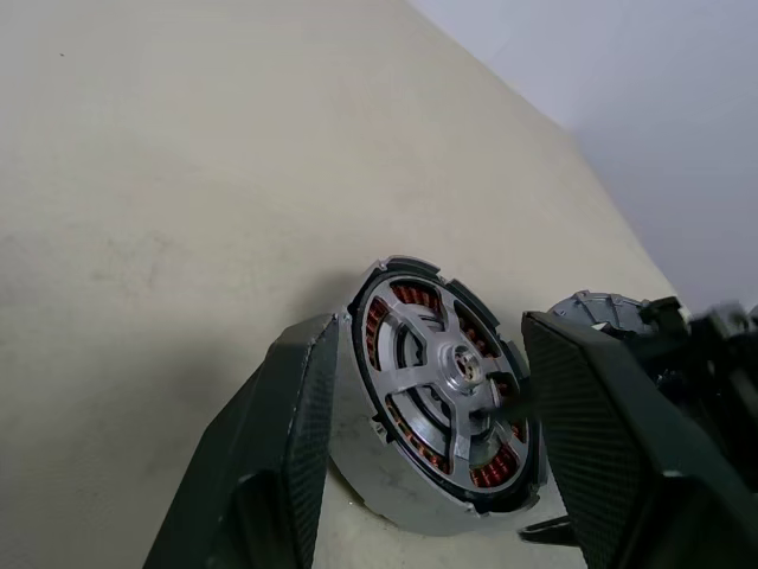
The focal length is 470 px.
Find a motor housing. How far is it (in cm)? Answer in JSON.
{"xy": [403, 509], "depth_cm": 12.3}
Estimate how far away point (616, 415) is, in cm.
6.4
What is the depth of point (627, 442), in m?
0.06
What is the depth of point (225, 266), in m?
0.15
